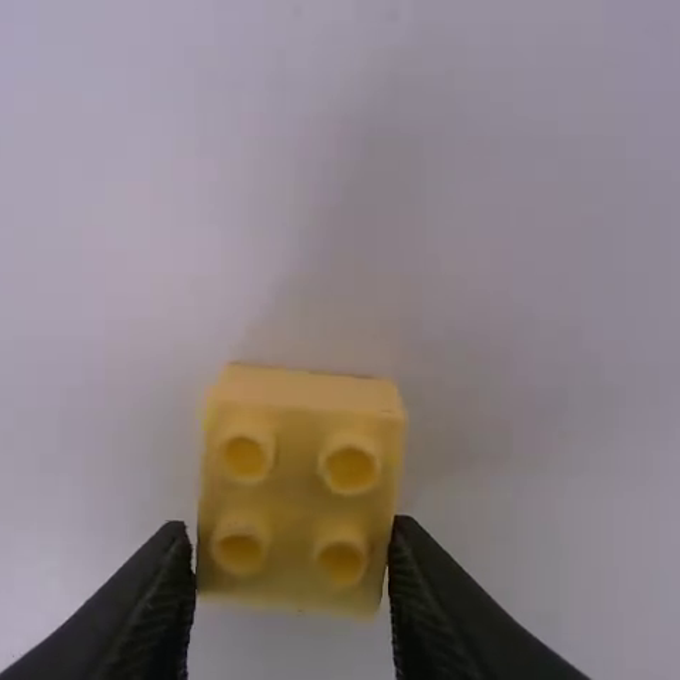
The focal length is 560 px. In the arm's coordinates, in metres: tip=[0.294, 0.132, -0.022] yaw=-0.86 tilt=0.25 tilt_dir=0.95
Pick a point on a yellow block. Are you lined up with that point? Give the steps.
Yellow block: pixel (305, 488)
Spot straight below the gripper: (291, 550)
Error right in the image ≈ 0.002 m
Error up in the image ≈ 0.014 m
Image right, in the arm's axes = (cos(yaw), sin(yaw)) = (cos(-0.86), sin(-0.86)) = (0.652, -0.758)
Image up, in the arm's axes = (-sin(yaw), cos(yaw)) = (0.758, 0.652)
Move = error right · image right + error up · image up = 0.002 · (0.652, -0.758) + 0.014 · (0.758, 0.652) = (0.012, 0.008) m
Goal = tip + move = (0.294, 0.132) + (0.012, 0.008) = (0.306, 0.140) m
Distance to move = √(0.012² + 0.008²) = 0.014 m
Lined up (within 0.02 m)? 0.014 < 0.02, so yes
